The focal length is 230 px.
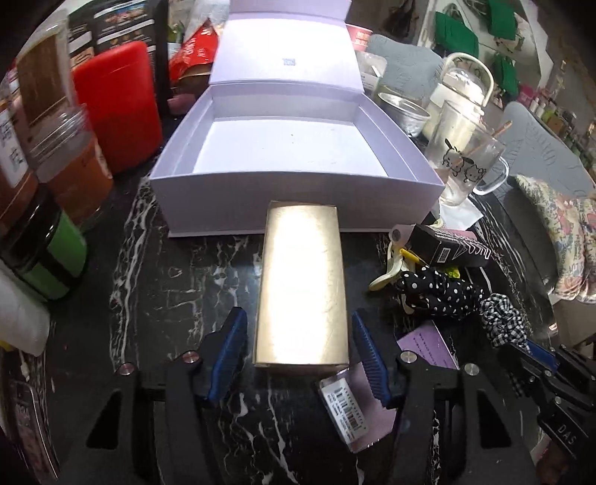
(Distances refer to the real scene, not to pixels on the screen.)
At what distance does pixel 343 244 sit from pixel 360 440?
14.0 centimetres

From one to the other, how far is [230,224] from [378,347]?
0.128 m

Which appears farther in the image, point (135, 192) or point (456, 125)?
point (135, 192)

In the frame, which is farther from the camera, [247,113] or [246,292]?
[247,113]

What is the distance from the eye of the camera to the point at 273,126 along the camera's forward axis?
0.886 ft

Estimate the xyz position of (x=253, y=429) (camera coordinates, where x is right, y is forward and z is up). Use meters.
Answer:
(-0.025, 0.100, -0.101)

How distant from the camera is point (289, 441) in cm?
9.8

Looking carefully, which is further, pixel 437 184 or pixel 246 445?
pixel 437 184

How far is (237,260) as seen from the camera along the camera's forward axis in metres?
0.161

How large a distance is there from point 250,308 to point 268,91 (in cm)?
28.0

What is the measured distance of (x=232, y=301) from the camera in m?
0.143

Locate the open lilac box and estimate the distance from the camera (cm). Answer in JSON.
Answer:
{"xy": [294, 149], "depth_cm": 24.1}

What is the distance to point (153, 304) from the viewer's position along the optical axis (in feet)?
0.436

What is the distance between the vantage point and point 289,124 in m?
0.279

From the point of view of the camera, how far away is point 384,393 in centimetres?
6.1

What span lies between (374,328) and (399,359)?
2.4 centimetres

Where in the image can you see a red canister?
(119, 105)

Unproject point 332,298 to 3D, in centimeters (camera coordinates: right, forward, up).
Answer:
(1.8, 11.1, -2.3)

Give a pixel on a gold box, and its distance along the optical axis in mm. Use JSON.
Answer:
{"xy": [303, 284], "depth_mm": 115}

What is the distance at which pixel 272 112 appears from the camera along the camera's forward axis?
28.5 centimetres
